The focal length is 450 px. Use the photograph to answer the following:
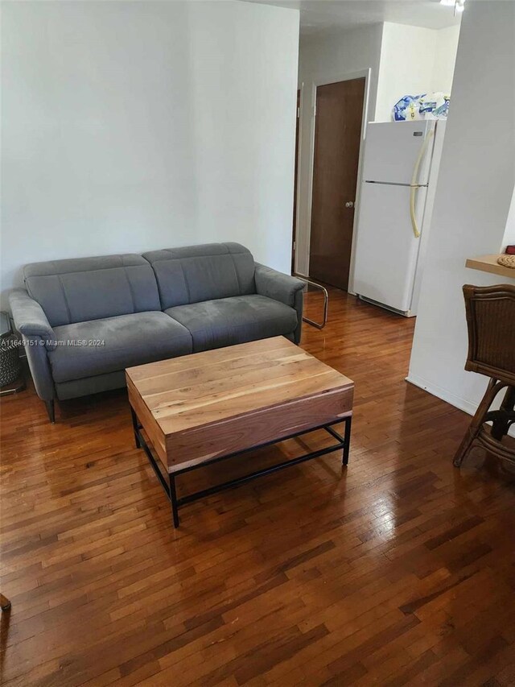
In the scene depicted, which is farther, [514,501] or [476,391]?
[476,391]

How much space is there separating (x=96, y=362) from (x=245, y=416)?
1148 millimetres

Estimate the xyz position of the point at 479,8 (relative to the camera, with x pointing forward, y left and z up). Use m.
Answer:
(2.23, -1.11, 1.67)

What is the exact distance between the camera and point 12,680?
1.35 metres

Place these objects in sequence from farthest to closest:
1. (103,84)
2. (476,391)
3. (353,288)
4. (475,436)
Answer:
(353,288)
(103,84)
(476,391)
(475,436)

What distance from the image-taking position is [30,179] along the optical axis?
10.0 feet

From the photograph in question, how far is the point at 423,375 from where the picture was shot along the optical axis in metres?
2.97

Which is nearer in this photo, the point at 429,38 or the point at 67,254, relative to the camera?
the point at 67,254

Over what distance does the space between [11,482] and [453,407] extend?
2.50 metres

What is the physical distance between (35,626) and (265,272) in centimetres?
271

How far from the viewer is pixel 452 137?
2475mm

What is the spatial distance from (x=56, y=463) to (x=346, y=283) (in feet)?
12.0

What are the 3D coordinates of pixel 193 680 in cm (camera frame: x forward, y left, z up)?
(135, 19, -102)

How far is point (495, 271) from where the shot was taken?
2080 mm

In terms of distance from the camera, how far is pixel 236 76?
3555 mm

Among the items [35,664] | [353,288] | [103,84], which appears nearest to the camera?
[35,664]

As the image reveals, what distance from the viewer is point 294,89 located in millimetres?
3838

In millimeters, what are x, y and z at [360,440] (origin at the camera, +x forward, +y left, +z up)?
(2469, -573, -535)

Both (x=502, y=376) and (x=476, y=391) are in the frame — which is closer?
(x=502, y=376)

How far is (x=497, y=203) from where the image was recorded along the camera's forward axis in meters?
2.31

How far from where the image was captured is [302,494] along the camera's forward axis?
2076 mm

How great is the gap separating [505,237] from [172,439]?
1.96 metres

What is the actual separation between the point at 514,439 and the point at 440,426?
38 cm
